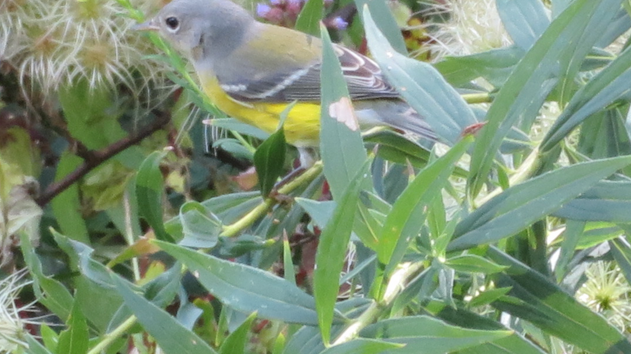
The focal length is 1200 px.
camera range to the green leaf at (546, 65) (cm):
42.1
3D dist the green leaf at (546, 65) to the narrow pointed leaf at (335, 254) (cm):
9.9
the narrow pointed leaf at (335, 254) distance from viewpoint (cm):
40.7
